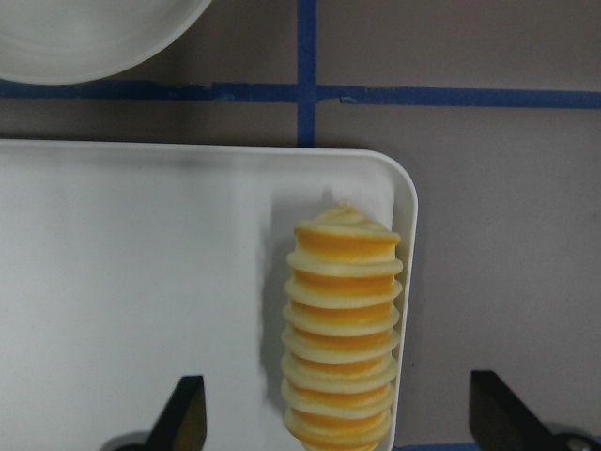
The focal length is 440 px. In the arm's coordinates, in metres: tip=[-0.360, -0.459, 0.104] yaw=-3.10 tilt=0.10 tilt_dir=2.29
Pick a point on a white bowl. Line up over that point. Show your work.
White bowl: at (54, 41)
Spot straight below the gripper: (316, 310)
Gap right in the picture ≈ -0.128 m
Gap up in the picture ≈ 0.140 m
Picture right, in the arm's axes = (cos(yaw), sin(yaw)) = (cos(-3.10), sin(-3.10)) = (-0.999, -0.042)
Picture up, in the arm's axes = (-sin(yaw), cos(yaw)) = (0.042, -0.999)
Move = gap right × picture right + gap up × picture up = -0.128 × (-0.999, -0.042) + 0.140 × (0.042, -0.999) = (0.134, -0.134) m
New position = tip + move = (-0.360, -0.459) + (0.134, -0.134) = (-0.226, -0.593) m
Length of the move = √(0.134² + (-0.134)²) = 0.190 m
Lined up before moving (within 0.02 m)? 0.190 ≥ 0.02, so no
